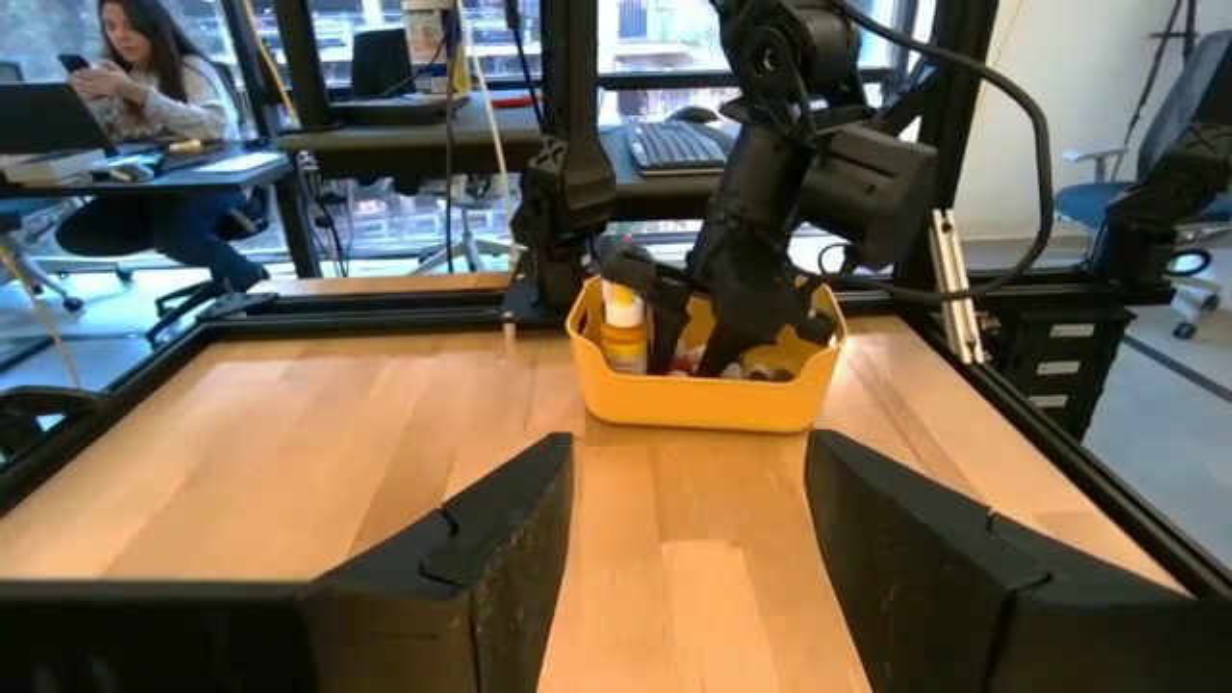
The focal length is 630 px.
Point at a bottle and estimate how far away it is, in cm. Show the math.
Position in the image: (622, 333)
Edge pixels: (624, 287), (624, 372)
Span in pixels = 372 − 287 = 85 px
Physical span ≈ 6.5 cm
Distance from the camera = focal length × physical span / span in pixels = 630 × 6.5 / 85 = 48.2 cm
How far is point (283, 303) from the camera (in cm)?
68.1
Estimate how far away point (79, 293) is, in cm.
297.6
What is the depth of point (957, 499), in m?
0.078
